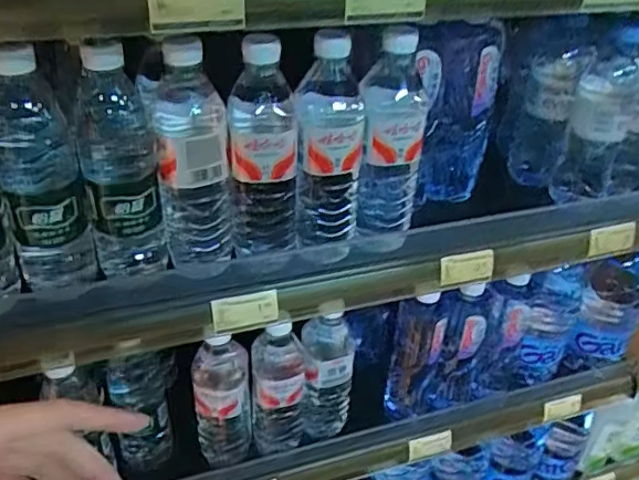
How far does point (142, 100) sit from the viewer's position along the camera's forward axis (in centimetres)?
56.3

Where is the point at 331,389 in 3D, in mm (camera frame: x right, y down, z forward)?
(15, 189, 780)

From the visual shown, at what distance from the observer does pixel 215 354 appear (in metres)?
0.732

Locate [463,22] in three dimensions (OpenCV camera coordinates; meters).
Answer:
(0.144, -0.217, 0.619)

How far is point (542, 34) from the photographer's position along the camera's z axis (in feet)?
2.406

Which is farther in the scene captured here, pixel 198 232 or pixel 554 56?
pixel 554 56

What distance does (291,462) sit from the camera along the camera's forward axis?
0.809 meters

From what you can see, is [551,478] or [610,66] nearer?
[610,66]

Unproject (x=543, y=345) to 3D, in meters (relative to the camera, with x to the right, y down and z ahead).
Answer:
(0.323, 0.152, 0.893)

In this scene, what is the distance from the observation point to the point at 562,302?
856 mm

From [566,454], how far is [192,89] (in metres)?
0.910

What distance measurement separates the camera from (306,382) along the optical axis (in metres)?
0.759

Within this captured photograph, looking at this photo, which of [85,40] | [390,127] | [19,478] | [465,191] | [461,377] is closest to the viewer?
[19,478]

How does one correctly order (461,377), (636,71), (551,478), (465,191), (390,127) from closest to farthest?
(390,127)
(636,71)
(465,191)
(461,377)
(551,478)

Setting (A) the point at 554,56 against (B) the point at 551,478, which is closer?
(A) the point at 554,56

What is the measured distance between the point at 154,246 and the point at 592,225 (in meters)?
0.504

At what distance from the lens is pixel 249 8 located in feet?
1.457

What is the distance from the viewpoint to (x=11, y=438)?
324mm

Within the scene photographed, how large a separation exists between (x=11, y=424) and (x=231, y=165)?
299 mm

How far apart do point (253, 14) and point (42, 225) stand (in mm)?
257

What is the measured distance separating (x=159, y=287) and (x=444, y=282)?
0.303 m

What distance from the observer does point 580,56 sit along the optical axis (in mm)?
726

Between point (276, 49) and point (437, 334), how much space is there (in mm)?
426
